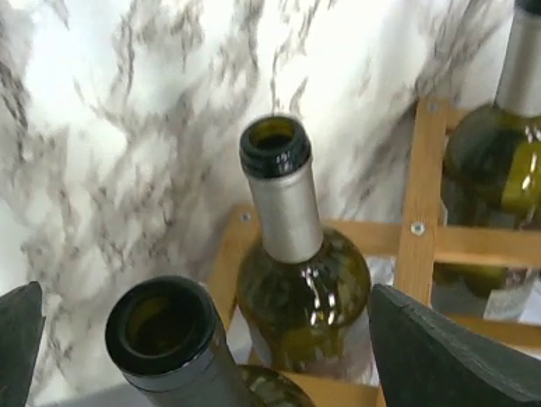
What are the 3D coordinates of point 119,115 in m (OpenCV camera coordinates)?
(-0.075, -0.044, 0.270)

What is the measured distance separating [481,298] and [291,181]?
0.777ft

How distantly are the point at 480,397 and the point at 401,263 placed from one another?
0.228 meters

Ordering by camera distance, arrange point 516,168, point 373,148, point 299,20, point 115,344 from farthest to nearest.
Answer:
point 373,148, point 516,168, point 299,20, point 115,344

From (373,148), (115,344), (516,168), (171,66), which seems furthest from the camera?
(373,148)

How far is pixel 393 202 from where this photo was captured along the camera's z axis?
1.514ft

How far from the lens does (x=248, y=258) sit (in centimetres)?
29.4

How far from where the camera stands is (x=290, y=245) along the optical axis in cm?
25.6

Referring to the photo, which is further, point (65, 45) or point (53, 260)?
point (53, 260)

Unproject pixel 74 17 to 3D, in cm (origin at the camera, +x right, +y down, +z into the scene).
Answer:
(-8.3, -7.9, 22.9)

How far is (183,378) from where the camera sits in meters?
0.134

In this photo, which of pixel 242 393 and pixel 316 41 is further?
pixel 316 41

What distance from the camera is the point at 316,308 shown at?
0.919ft

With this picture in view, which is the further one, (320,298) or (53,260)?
(53,260)

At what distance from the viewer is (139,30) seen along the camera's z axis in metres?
0.249

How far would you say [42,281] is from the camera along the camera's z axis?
307 millimetres

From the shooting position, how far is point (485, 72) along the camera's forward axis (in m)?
0.418

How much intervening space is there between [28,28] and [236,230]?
17.1 centimetres

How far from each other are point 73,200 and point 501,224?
9.79 inches

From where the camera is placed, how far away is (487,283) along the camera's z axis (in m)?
0.387

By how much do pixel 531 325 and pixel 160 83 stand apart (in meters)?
0.307

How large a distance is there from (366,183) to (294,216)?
19.4 cm

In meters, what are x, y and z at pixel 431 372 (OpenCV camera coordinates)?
(0.031, 0.032, 0.106)
